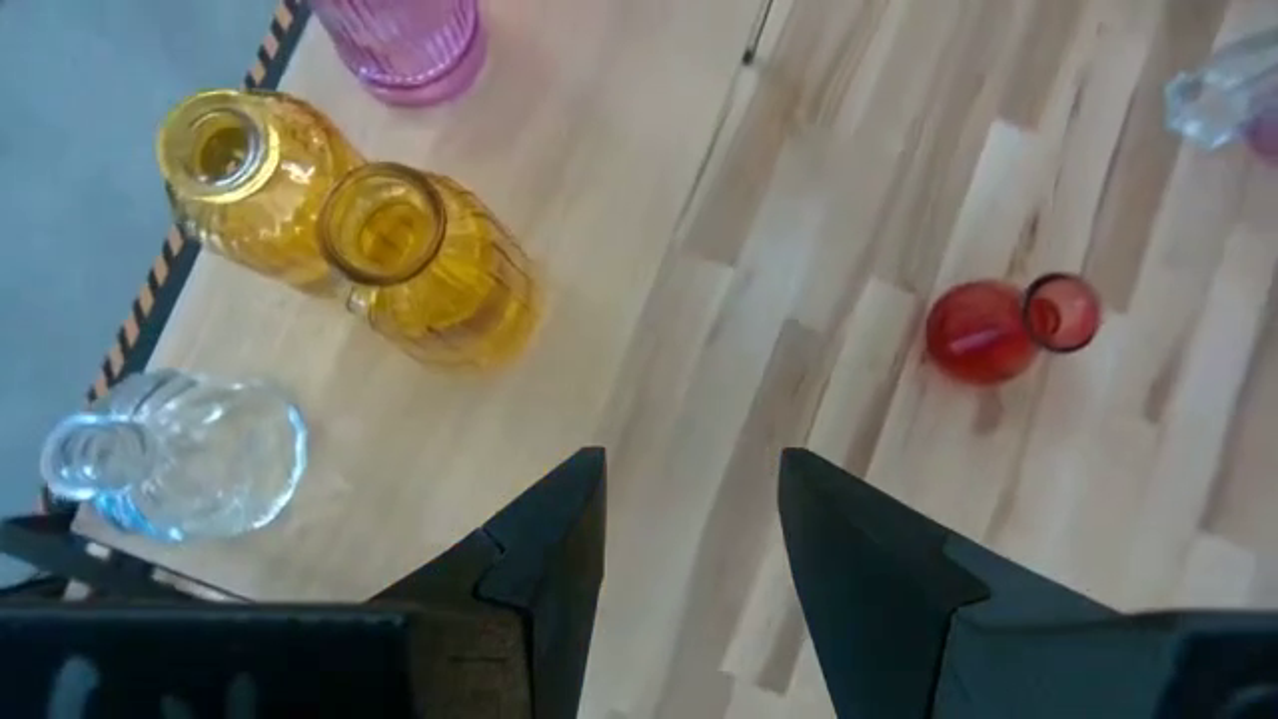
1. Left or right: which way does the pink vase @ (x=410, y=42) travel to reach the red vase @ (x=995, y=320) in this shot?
Right
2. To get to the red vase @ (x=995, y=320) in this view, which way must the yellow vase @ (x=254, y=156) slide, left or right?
Right
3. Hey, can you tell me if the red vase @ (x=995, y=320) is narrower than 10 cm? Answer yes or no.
Yes
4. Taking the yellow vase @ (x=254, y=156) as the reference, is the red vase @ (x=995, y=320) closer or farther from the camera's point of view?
Farther
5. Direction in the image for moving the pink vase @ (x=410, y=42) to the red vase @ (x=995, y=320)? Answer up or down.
Down
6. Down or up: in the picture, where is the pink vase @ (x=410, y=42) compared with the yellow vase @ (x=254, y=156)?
Up
